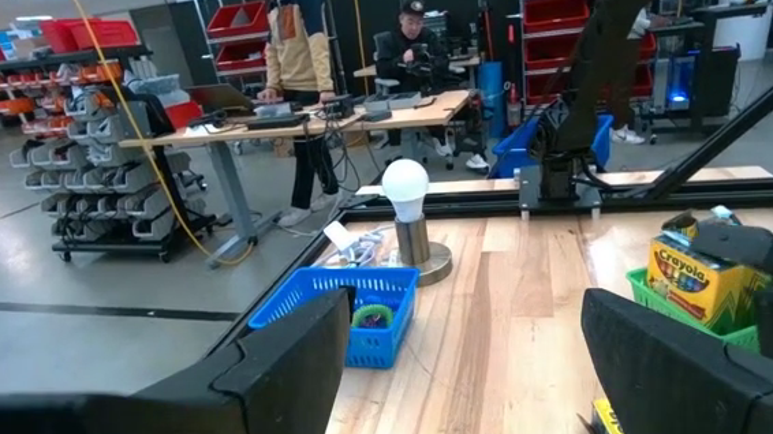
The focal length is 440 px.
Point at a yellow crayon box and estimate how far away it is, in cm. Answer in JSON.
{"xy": [706, 284], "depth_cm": 29.5}
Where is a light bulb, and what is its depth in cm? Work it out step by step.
Pixel: (406, 178)
Edges: (397, 218), (410, 159)
Apparent size = √((410 − 397)² + (218 − 159)²) = 60 px
Physical size ≈ 7.5 cm
Depth = focal length × physical size ÷ apparent size = 440 × 7.5 ÷ 60 = 55.0 cm
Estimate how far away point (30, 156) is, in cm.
259.1
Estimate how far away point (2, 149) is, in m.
5.17
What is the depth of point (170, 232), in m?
2.71
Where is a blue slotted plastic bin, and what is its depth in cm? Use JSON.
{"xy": [385, 285], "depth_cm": 50.3}
